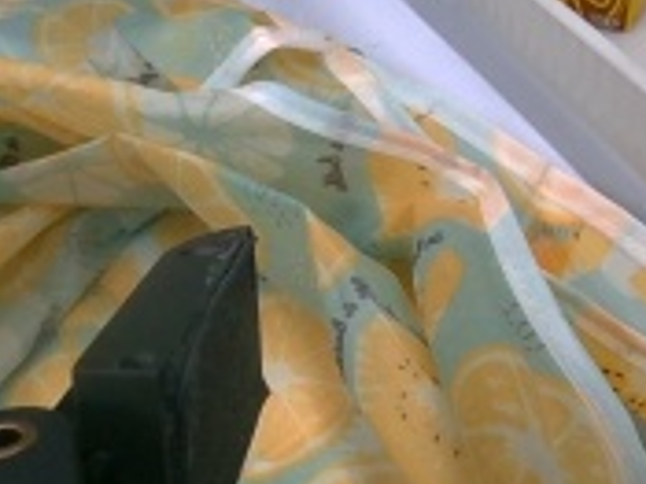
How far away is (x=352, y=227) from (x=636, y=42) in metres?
0.12

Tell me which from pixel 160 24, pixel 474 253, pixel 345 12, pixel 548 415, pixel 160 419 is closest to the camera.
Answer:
pixel 160 419

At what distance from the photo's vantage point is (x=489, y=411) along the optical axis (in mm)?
129

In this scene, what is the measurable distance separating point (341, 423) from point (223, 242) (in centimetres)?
11.0

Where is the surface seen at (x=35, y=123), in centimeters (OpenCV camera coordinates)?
(-7.4, -3.1, 22.0)

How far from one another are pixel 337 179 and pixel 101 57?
0.09 meters

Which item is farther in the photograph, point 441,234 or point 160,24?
point 160,24

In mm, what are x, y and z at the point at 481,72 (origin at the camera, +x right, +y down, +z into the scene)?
(53, -56, 264)

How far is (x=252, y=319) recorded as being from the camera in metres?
0.10

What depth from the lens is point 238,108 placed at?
0.637 feet

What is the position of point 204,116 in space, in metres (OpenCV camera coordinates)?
(-0.027, -0.030, 0.196)

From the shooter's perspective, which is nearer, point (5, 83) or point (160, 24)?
point (5, 83)

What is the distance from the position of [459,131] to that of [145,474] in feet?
0.50

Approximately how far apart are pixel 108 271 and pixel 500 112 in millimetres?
130

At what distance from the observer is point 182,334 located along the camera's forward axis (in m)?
0.08

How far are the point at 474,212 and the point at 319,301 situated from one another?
1.52 inches

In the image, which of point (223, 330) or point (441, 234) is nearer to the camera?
point (223, 330)

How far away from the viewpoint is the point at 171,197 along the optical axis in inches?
9.32

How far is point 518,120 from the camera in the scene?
247mm

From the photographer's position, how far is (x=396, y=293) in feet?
0.57

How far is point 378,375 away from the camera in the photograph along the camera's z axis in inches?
6.09

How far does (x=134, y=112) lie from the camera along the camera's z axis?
200mm

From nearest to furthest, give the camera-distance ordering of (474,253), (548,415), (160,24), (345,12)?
(548,415) → (474,253) → (160,24) → (345,12)
